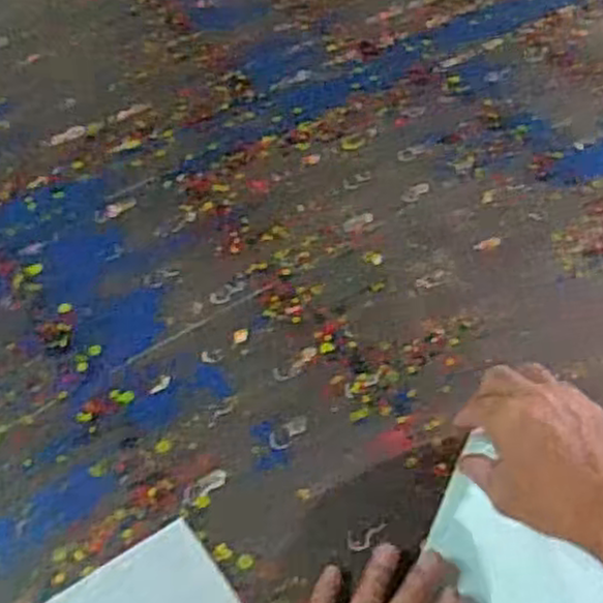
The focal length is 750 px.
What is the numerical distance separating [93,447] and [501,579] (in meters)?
0.322

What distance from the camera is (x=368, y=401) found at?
62.8 cm

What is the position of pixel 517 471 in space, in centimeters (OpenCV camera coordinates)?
(14.6, 11.4, 49.6)

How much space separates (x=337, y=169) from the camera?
0.798 metres

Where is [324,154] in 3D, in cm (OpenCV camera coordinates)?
(2.6, -16.0, 81.2)

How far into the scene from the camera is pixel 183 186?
77.8 cm

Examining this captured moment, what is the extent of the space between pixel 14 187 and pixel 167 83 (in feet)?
0.715

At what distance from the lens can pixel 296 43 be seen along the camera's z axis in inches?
36.60

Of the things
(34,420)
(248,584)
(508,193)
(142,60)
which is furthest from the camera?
(142,60)

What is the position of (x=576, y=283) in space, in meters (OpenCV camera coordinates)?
(0.266, -0.017, 0.703)

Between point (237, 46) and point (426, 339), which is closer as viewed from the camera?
point (426, 339)

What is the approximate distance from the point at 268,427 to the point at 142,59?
0.515m

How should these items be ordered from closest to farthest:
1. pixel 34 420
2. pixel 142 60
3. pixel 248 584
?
pixel 248 584 → pixel 34 420 → pixel 142 60

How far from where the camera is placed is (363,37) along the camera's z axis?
0.942 m

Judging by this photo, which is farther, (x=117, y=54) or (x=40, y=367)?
(x=117, y=54)

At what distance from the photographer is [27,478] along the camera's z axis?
0.589 m

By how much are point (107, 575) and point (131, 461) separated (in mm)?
85

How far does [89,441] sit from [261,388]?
138mm

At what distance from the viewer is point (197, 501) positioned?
57.7 cm

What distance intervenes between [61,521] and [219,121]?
0.457m

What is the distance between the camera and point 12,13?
3.118 feet

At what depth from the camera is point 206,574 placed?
21.36 inches

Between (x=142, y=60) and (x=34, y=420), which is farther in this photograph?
(x=142, y=60)
